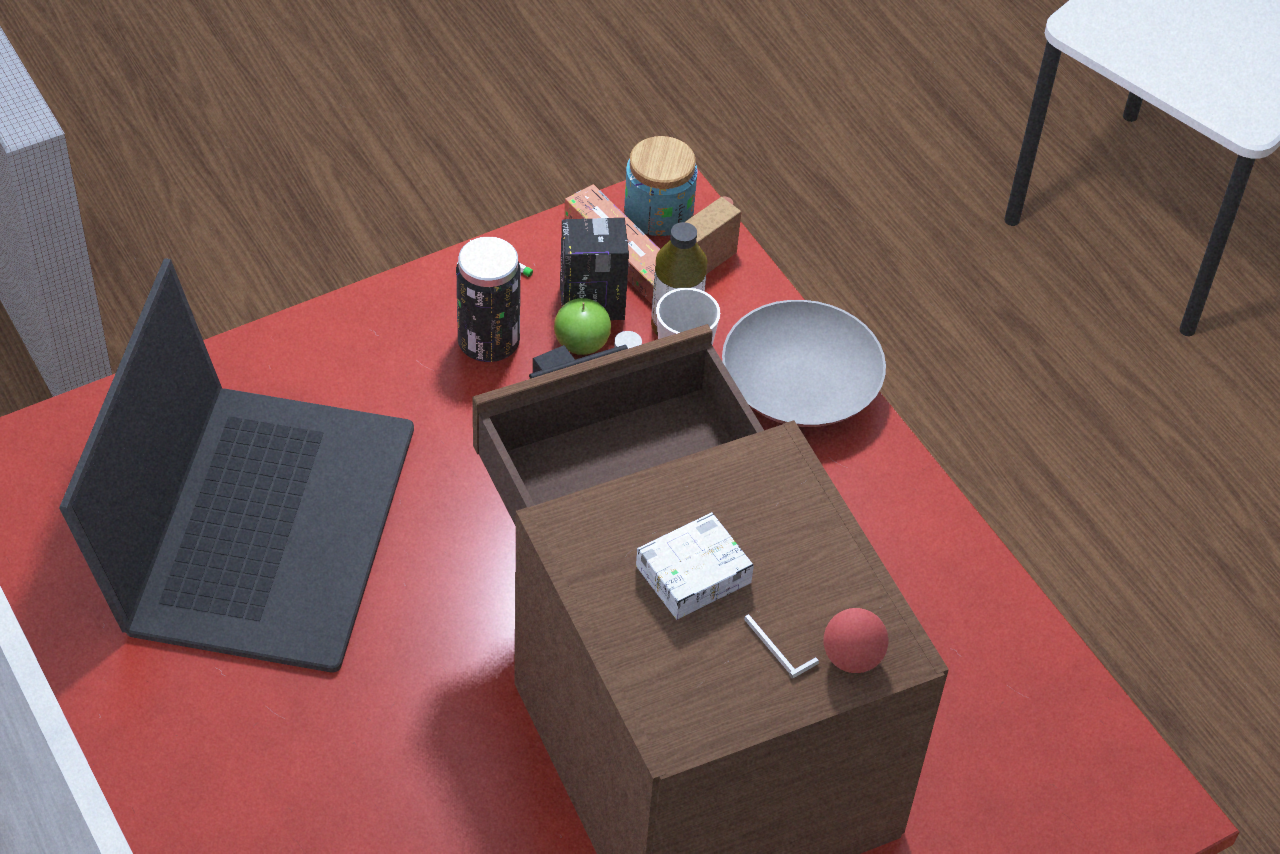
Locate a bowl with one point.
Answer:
(804, 362)

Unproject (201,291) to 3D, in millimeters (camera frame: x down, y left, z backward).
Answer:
(-234, 757, -4057)

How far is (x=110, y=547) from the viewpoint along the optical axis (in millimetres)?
2428

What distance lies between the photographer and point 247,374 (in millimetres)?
2728

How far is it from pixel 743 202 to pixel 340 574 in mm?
1874

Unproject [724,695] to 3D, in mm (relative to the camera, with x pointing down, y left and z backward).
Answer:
(243, -76, -2124)

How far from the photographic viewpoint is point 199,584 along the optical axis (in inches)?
99.40

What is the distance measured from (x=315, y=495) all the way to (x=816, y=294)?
1683mm

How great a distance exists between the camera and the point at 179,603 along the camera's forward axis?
2.507m

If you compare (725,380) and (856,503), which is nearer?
(725,380)

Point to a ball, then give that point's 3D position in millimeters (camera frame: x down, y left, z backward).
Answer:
(855, 640), at (191, -193, -2103)

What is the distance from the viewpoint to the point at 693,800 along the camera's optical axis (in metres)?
2.123

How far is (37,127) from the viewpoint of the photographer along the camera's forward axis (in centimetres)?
340.6

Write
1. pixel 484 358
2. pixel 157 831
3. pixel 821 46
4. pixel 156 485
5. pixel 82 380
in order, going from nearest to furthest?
pixel 157 831 → pixel 156 485 → pixel 484 358 → pixel 82 380 → pixel 821 46

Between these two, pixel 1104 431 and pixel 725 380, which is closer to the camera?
pixel 725 380

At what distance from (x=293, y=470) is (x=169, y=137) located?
1821 mm

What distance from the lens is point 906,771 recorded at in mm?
2270

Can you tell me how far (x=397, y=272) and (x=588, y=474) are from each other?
1.830 feet

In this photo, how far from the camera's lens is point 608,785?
2226 millimetres
